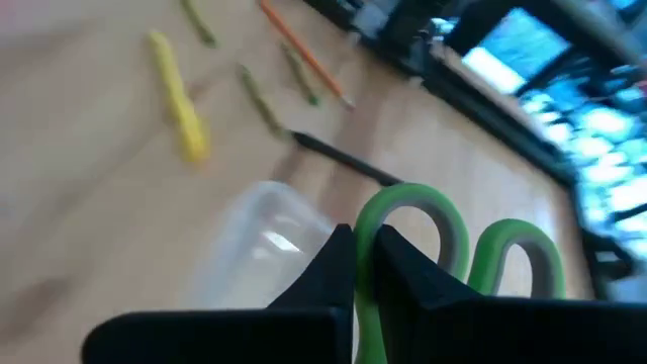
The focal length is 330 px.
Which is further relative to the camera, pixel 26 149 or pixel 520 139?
pixel 520 139

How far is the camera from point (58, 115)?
0.744 feet

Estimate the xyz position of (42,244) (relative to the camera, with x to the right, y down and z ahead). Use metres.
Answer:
(-0.163, 0.034, 0.185)

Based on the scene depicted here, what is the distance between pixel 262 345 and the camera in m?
0.036

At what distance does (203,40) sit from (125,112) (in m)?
0.126

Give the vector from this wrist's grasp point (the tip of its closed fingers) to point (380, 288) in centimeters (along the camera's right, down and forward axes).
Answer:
(0.2, 0.8, -2.6)

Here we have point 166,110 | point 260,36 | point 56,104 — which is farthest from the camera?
point 260,36

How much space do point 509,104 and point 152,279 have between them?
0.623 meters

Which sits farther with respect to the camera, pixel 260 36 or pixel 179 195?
pixel 260 36

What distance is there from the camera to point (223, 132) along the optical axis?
285mm

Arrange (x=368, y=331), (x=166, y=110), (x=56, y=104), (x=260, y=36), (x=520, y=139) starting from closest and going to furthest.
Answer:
(x=368, y=331) < (x=56, y=104) < (x=166, y=110) < (x=260, y=36) < (x=520, y=139)

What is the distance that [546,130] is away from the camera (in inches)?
23.87

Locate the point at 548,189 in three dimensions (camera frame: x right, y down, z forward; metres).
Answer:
(0.348, 0.007, 0.516)

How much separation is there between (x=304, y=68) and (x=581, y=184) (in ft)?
1.614

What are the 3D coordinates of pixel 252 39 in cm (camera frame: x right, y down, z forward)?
(-8.8, -16.5, 37.2)

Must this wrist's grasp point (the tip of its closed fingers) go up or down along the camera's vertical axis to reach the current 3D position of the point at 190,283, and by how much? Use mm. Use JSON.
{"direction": "down", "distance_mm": 45}

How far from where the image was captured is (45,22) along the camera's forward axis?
26.1 cm

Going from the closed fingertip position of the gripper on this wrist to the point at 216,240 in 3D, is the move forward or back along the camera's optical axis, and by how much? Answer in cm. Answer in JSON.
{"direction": "forward", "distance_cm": 12.3}

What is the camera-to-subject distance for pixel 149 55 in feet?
0.956

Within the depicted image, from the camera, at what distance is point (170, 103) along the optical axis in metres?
0.275

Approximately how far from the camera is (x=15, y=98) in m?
0.220

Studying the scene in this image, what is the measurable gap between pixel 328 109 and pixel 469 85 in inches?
12.32

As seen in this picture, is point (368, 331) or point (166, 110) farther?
point (166, 110)

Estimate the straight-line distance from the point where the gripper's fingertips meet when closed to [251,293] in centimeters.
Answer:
14.2

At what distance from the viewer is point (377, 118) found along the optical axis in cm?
40.4

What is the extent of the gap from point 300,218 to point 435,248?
0.147 metres

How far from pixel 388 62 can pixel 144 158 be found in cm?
36.6
